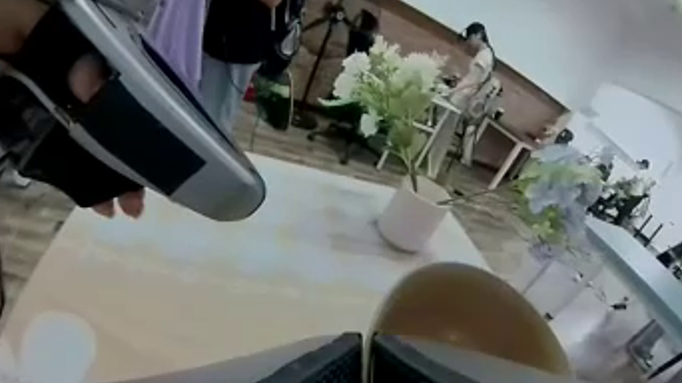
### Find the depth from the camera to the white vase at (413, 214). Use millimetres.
409 mm

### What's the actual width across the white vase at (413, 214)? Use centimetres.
7.8 cm

